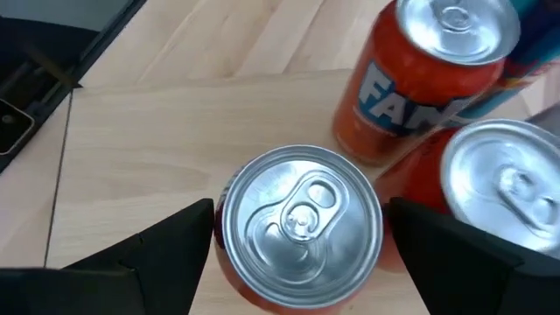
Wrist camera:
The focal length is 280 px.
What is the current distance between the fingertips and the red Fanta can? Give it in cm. 1.5
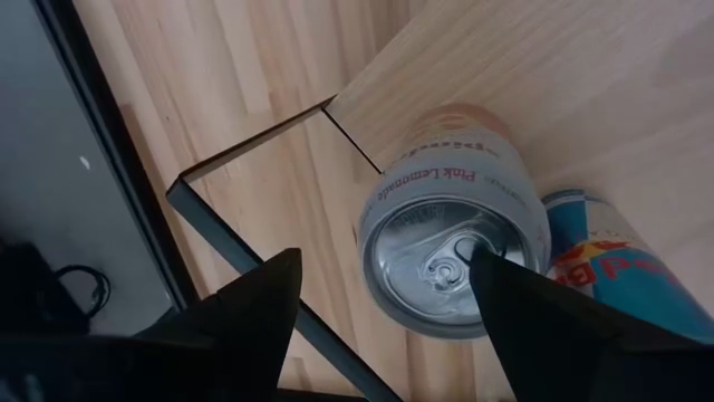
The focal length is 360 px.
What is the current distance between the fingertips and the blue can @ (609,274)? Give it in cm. 9.1
